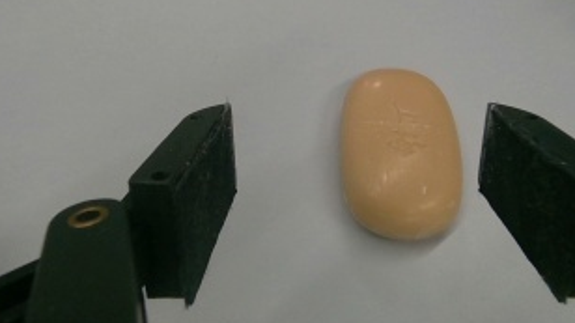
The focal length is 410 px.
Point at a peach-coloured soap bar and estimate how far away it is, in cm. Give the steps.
Pixel: (404, 155)
Opposite edges: (340, 155), (460, 155)
Apparent size = 460 - 340 = 120 px
Physical size ~ 5.6 cm
Distance = focal length * physical size / apparent size = 410 * 5.6 / 120 = 19.1 cm
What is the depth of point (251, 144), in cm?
21.2
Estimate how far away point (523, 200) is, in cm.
8.3
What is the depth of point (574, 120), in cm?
23.1
